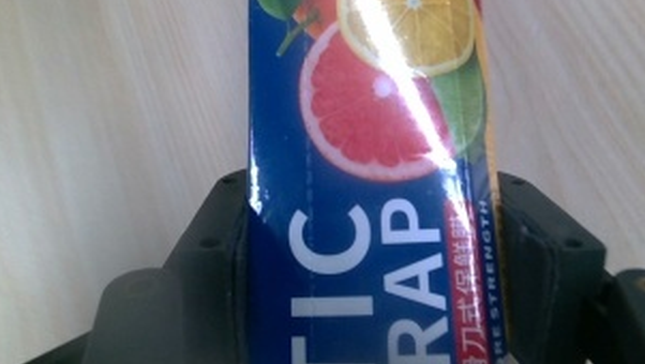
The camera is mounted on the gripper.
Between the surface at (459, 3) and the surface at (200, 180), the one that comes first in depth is the surface at (459, 3).
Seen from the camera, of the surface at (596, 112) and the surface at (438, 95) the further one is the surface at (596, 112).
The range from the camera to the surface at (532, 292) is three inches.
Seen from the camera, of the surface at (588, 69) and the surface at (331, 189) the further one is the surface at (588, 69).
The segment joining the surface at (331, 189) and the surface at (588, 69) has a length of five inches.
